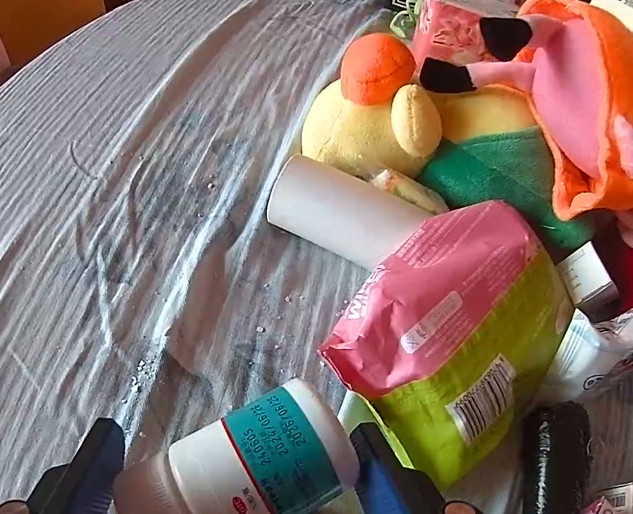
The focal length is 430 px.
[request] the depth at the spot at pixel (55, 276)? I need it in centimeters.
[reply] 22.9 centimeters.
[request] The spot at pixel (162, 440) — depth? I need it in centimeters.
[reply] 18.8 centimeters.
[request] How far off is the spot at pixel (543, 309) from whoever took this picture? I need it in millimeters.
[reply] 207 millimeters.
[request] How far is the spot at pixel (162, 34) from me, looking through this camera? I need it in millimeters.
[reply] 400 millimeters.
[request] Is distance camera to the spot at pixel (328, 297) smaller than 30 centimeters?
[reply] Yes.
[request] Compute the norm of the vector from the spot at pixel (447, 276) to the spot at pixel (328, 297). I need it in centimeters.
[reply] 7.6 centimeters.
